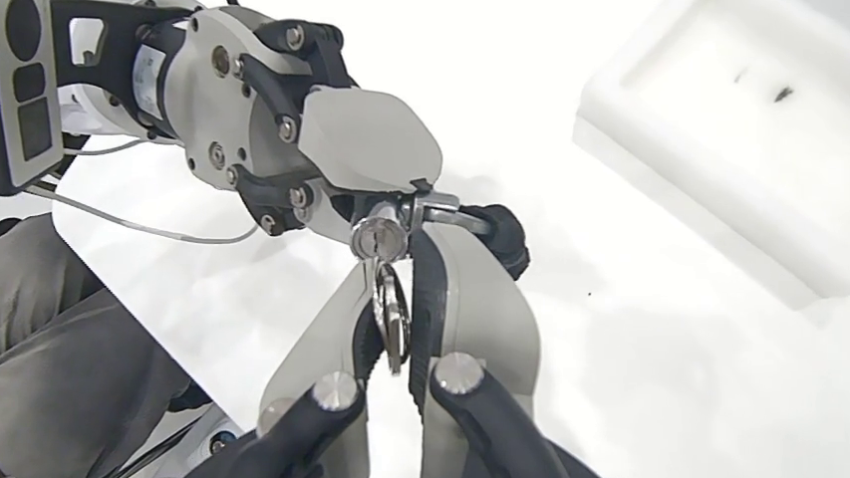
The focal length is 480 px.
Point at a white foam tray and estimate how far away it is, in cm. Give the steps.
Location: (789, 251)
Endpoints: (714, 216), (842, 29)
Size in the image = √((842 - 714)² + (216 - 29)²) = 227 px
Actual size ≈ 16.9 cm
Distance = focal length × actual size / size in the image = 480 × 16.9 / 227 = 35.7 cm
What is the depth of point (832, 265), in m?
0.33
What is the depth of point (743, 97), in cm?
38.3
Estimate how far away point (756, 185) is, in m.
0.35
